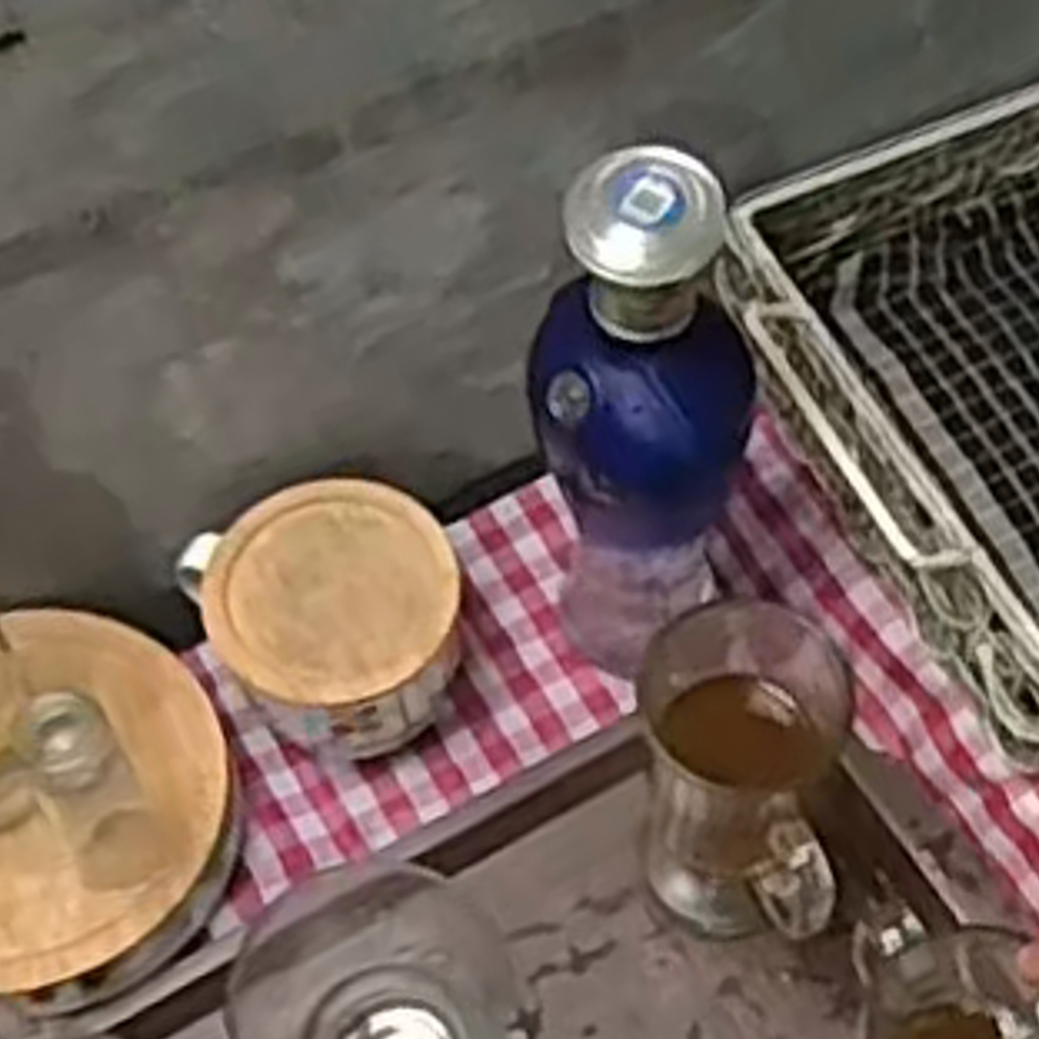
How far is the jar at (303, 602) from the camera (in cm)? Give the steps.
Endpoints: (180, 585), (465, 585)
Real size ≈ 11.6 cm
Size in the image = 465 − 180 = 285 px
Focal length ≈ 1890 px
Depth = focal length × real size / size in the image = 1890 × 11.6 / 285 = 76.9 cm
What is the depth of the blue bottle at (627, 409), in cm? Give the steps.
Endpoints: (600, 155), (675, 617)
Real size ≈ 17.4 cm
Size in the image = √((675 − 600)² + (617 − 155)²) = 468 px
Depth = focal length × real size / size in the image = 1890 × 17.4 / 468 = 70.3 cm
